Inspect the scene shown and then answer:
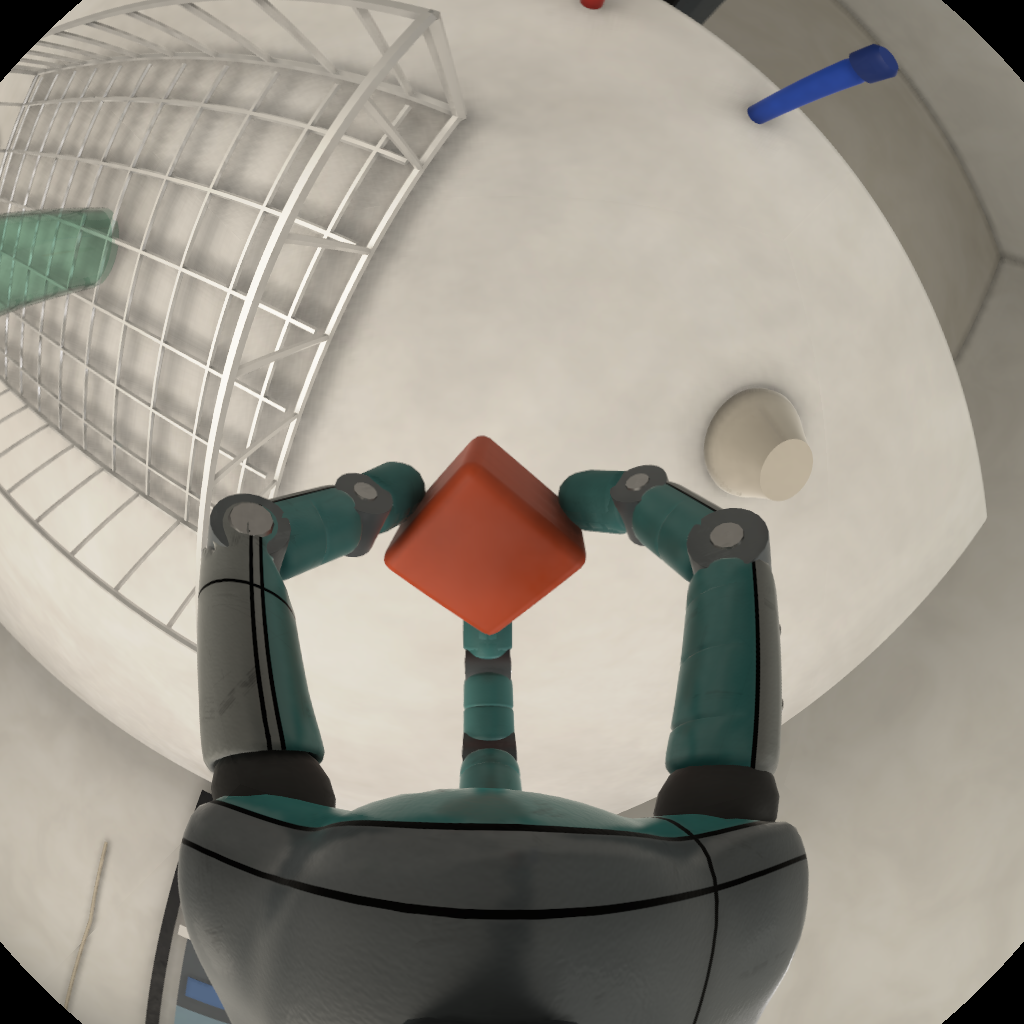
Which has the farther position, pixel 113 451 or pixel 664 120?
pixel 113 451

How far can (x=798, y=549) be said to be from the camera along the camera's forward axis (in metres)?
0.390

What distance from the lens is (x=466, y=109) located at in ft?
0.598

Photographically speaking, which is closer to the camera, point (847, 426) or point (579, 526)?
point (579, 526)

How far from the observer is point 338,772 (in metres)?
0.711

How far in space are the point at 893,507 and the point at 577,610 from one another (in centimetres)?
44.9

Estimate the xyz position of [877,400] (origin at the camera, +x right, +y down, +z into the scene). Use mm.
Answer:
(387, -118, 291)

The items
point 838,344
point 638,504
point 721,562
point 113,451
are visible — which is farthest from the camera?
point 113,451

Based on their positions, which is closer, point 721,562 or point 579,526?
point 721,562

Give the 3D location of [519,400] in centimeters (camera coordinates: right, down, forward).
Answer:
(0.6, -8.7, 30.5)

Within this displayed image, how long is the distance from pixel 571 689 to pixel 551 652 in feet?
0.301

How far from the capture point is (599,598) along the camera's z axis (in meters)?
0.416

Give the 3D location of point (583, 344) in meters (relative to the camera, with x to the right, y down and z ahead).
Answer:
(0.054, -0.126, 0.282)

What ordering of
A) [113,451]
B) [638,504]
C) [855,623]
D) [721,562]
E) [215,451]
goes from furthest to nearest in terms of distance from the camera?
1. [855,623]
2. [113,451]
3. [215,451]
4. [638,504]
5. [721,562]

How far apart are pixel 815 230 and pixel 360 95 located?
351 millimetres

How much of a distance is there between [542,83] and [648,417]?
28.4 cm

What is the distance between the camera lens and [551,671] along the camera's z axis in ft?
1.587

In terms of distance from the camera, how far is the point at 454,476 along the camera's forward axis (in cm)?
9.9

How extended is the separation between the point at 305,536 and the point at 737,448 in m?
0.314

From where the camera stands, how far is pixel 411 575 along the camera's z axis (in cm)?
11.3

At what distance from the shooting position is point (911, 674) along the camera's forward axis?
74.4 centimetres

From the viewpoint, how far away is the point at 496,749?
11.3 cm

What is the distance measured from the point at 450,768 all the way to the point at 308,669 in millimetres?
360
